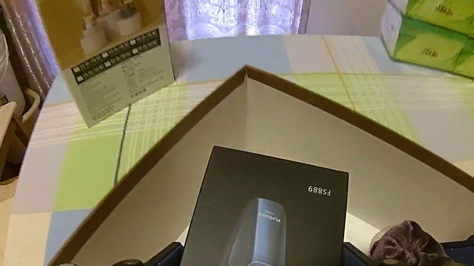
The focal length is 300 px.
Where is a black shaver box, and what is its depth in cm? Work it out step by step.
Location: (263, 253)
Opposite edges: (188, 233), (339, 262)
Apparent size = √((339 − 188)² + (262 − 233)²) = 154 px
True size ≈ 7.4 cm
Distance = focal length × true size / apparent size = 300 × 7.4 / 154 = 14.4 cm
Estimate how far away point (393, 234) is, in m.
0.162
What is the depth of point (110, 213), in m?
0.157
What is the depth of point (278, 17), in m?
1.179
